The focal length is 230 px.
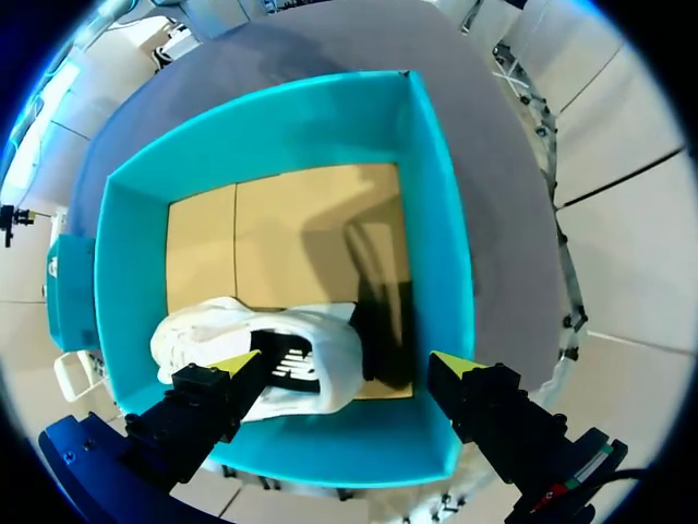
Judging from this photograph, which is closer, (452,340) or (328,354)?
(452,340)

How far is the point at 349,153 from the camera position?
0.778 ft

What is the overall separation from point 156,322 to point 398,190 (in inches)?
15.13

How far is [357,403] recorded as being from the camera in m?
0.235

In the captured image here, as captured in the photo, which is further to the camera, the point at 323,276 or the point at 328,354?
the point at 323,276

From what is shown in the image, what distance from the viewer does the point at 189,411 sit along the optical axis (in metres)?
0.050

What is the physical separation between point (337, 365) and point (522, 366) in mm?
265

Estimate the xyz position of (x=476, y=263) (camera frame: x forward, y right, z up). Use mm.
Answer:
(242, 152, 4)

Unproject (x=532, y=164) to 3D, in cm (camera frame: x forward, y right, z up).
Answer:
(23.9, 28.2, 15.6)

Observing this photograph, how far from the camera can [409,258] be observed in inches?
9.65

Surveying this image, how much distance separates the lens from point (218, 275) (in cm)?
27.2

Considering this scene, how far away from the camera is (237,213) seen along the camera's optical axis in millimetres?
276

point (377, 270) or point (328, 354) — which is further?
point (377, 270)

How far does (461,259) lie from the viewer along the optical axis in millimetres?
111

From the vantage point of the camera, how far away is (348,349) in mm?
163

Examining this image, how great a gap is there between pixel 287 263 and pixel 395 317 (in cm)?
13.7

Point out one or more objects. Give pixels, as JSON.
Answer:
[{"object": "boxed shoe", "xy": [213, 326]}]

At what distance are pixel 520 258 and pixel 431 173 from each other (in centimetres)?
20.1
